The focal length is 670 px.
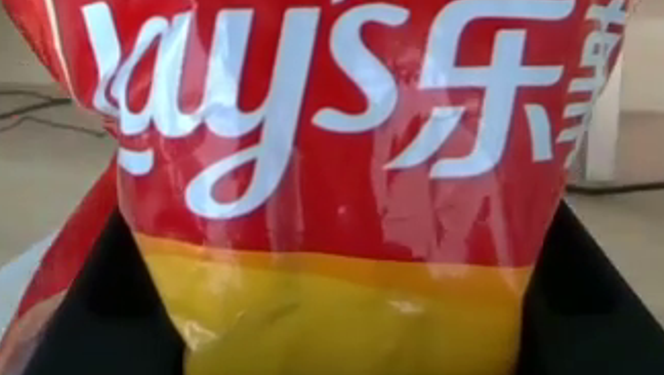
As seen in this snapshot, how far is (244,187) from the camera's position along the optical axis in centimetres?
6.6

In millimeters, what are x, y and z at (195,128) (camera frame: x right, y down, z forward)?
(-13, -6, 64)

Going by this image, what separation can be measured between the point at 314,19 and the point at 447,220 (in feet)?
0.08

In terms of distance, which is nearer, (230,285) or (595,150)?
(230,285)

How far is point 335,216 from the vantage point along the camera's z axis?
0.07 m

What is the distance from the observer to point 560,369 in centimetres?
7.7

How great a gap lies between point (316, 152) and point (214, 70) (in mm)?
13

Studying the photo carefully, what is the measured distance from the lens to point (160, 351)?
7.7cm

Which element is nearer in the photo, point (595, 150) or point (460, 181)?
point (460, 181)

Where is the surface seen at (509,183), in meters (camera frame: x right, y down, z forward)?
(0.018, 0.000, 0.070)

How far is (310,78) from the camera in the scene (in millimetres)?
63

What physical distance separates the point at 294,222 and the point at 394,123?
14 millimetres

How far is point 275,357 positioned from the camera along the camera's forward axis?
0.244 ft

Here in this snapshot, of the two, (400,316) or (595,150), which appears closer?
(400,316)

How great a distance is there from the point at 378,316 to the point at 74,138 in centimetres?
64.1

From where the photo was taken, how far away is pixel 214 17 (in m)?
0.06

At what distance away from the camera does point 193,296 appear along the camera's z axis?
72 millimetres

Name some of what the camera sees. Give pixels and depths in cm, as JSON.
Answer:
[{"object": "chip bag", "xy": [343, 78], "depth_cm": 6.3}]
